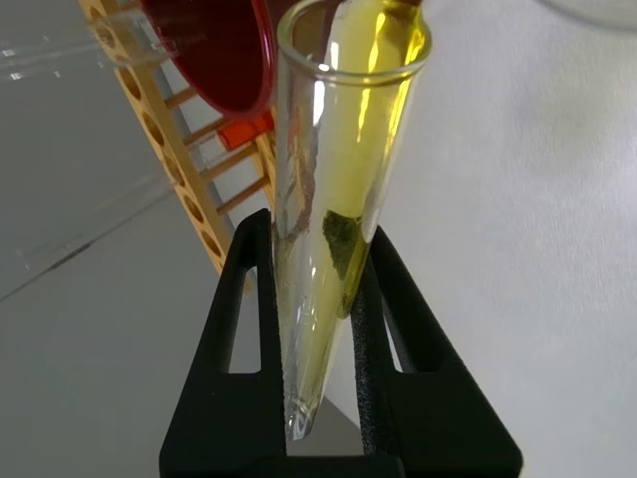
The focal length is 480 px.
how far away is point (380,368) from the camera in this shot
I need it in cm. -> 8.3 cm.
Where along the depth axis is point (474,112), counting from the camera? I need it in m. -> 0.214 m.
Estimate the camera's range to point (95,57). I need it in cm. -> 43.6 cm.
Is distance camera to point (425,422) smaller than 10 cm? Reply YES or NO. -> YES.
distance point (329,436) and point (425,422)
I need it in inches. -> 33.7 in.
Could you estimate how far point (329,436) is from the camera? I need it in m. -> 0.862 m.
